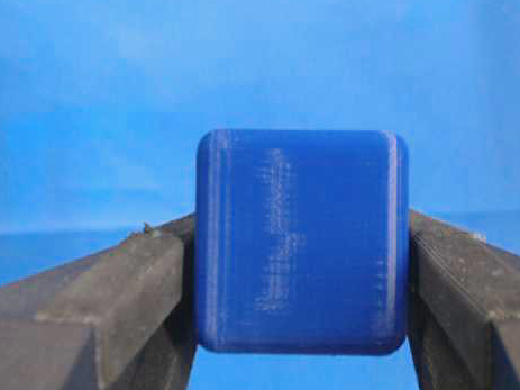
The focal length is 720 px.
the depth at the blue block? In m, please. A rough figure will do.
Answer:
Approximately 0.13 meters.
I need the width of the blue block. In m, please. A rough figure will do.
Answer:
I'd estimate 0.04 meters.
